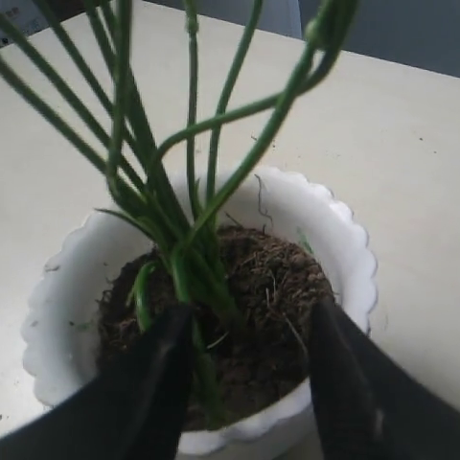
Question: Tell me the sideways distance I'd have to cover to line up with the soil at (266, 287). Give it in metres. Just the number. Positive means right.
Answer: +0.006

Question: how far forward along the gripper's pointing direction is the soil at (266, 287) relative to the finger tips
Give it in metres. Just the number.
Answer: 0.072

